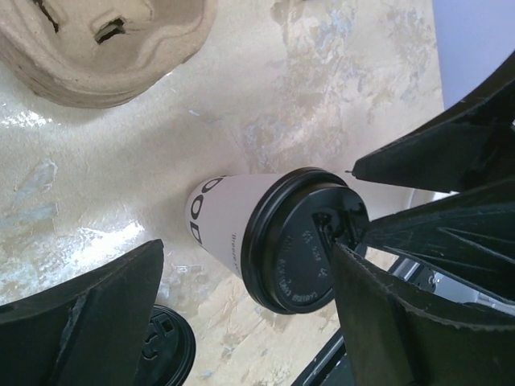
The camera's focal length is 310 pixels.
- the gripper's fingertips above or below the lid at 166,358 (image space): Above.
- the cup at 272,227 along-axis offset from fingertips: 1.6 centimeters.
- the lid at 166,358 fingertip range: 16.1 centimeters.
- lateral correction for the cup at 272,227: Right: 1.3 centimeters.
